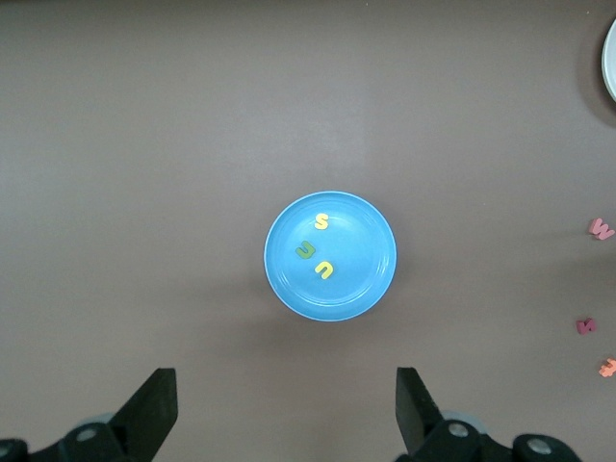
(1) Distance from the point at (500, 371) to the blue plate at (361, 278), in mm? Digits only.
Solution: 277
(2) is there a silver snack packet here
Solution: no
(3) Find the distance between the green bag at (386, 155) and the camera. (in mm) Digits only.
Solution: green bag not found
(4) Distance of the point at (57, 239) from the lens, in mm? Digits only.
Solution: 574
